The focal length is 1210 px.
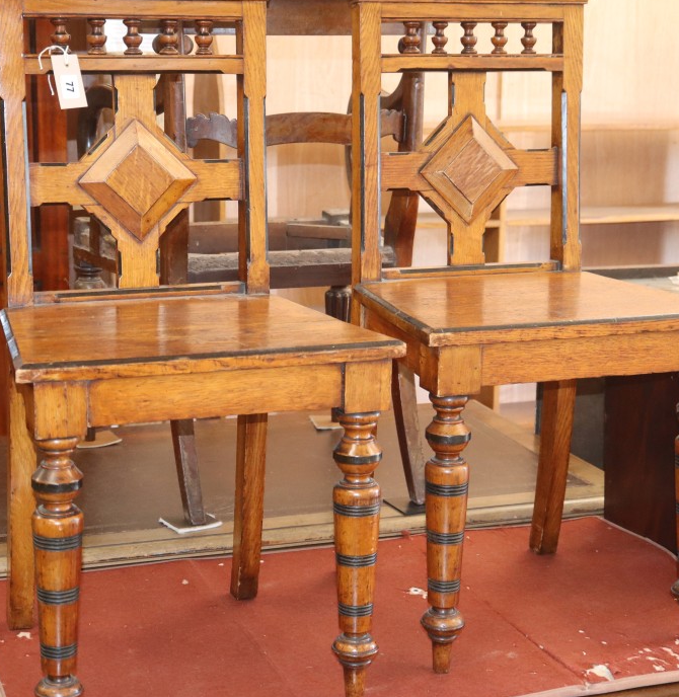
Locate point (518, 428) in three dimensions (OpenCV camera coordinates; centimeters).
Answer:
(46, 20, 309)

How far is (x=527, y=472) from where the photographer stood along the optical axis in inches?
107

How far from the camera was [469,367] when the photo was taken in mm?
1678

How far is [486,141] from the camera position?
2.11 m

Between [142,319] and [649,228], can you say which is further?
[649,228]

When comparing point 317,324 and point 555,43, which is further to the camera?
point 555,43

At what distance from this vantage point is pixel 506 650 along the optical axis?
187cm

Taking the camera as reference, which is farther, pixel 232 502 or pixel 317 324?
pixel 232 502

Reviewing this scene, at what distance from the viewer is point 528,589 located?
2.11 meters

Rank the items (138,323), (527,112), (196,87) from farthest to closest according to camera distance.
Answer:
(527,112) > (196,87) > (138,323)

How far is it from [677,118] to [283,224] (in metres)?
1.81

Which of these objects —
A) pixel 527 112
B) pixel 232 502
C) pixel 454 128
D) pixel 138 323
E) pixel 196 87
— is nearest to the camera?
pixel 138 323

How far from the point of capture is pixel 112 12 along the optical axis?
1.90 m

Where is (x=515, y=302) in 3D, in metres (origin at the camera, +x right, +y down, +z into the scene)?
(0.27, -0.07, 1.86)

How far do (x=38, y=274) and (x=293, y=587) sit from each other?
4.07 feet

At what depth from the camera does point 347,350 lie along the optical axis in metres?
1.59

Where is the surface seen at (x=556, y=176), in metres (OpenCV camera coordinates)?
(0.39, -0.31, 2.15)

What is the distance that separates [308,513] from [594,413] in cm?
79

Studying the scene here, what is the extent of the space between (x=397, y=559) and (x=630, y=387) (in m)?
0.55

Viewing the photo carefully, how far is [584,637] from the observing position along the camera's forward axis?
6.27ft

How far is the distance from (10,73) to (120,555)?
0.91 metres

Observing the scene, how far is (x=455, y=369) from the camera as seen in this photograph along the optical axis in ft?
5.49

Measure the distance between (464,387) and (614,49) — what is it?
9.43ft
